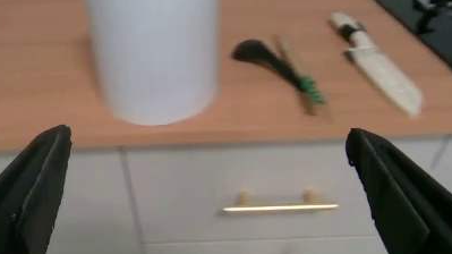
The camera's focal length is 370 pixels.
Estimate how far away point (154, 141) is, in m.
0.405
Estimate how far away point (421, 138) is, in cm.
43.7
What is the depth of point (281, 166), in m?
0.461
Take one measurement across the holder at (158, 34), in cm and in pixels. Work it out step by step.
Real size ~ 12.8 cm
Opposite edges: (92, 34), (218, 34)
Size in pixels = 218 - 92 = 126 px
